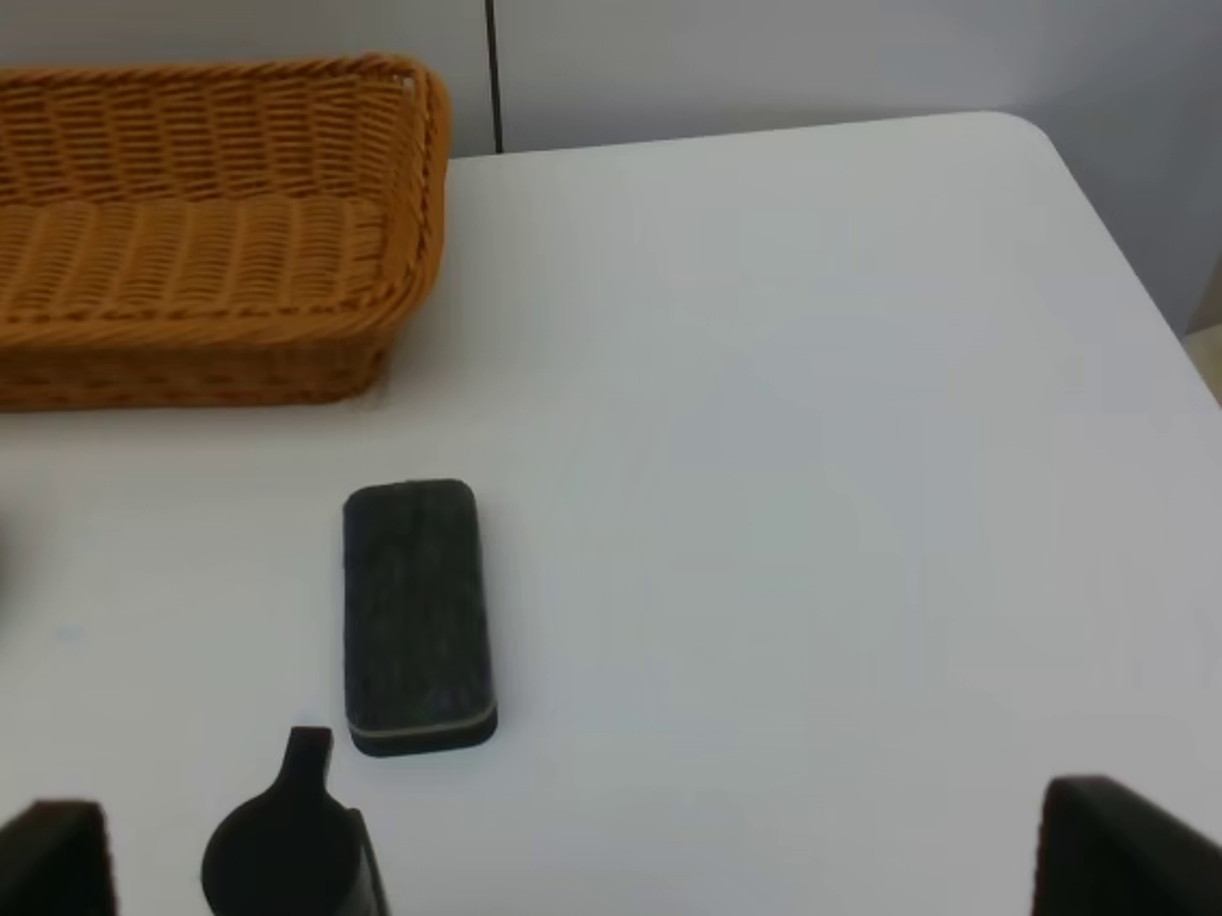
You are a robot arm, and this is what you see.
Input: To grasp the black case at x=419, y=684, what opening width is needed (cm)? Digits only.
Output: 4.8
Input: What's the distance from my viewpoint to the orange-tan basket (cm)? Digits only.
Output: 62.2
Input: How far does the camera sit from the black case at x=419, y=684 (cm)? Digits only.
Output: 42.7
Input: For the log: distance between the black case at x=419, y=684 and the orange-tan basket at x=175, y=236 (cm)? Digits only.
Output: 30.3
